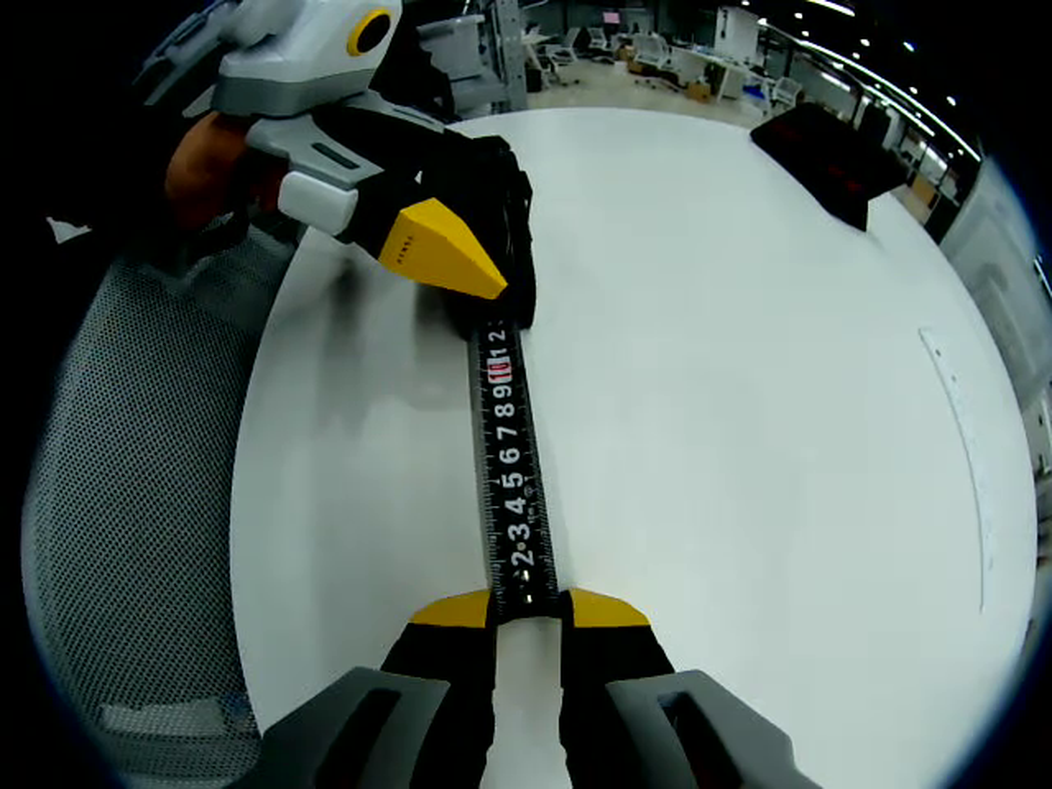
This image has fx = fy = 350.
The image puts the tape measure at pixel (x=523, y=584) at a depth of 105 millimeters.
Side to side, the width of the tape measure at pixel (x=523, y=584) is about 21 millimeters.
